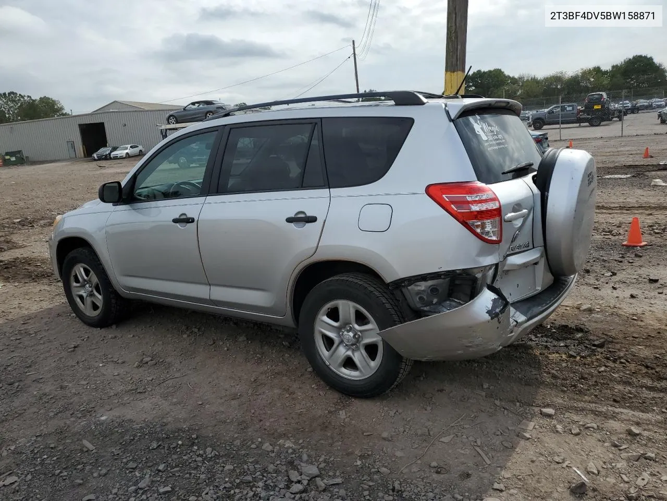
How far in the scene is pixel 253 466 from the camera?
9.48 ft

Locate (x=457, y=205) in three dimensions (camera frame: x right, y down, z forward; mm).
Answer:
(676, -242, 2898)

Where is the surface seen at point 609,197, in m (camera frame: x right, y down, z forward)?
(4.98, -0.96, 9.62)

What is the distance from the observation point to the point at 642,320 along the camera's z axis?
436 cm

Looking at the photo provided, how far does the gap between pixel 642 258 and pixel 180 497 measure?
554 centimetres

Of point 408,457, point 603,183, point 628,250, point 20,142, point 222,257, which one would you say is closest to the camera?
point 408,457

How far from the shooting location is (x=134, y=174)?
4551mm

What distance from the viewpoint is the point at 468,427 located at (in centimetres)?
312

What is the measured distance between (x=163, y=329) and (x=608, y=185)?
957 centimetres

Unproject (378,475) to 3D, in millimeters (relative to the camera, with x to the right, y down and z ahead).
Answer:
(235, 1170, 2773)

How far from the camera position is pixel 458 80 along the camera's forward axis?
961 centimetres

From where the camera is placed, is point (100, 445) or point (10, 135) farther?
point (10, 135)

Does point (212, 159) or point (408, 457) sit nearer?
point (408, 457)

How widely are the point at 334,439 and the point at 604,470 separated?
56.0 inches

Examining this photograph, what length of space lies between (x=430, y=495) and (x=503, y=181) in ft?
5.84

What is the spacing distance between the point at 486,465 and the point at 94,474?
6.92ft

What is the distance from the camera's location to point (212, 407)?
3529 millimetres

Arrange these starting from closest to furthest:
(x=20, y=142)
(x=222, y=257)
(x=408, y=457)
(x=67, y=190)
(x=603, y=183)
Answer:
(x=408, y=457) < (x=222, y=257) < (x=603, y=183) < (x=67, y=190) < (x=20, y=142)

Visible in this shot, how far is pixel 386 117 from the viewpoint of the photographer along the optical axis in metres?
3.31

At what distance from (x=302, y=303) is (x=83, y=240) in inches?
102

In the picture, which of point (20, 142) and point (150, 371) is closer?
point (150, 371)

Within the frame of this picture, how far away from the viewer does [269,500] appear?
2.62 metres

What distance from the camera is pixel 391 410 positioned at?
3.34 meters
